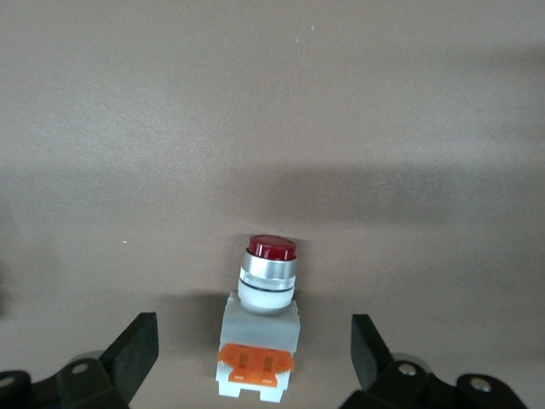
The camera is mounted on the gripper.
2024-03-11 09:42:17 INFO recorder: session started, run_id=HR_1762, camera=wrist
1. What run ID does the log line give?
The run ID in the log line is HR_1762.
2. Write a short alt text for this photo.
A push button unit with a red top and an orange clip sits on a plain greyish surface between two black gripper jaws.
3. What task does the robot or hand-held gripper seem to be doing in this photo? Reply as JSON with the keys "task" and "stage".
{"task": "reaching for a push button unit", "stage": "approaching, not yet gripping"}
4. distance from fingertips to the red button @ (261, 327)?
1.1 cm.
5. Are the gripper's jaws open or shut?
The gripper's jaws are open, with a wide gap between them.
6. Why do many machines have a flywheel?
A flywheel stores energy as it spins, which helps keep the machine's speed steady.
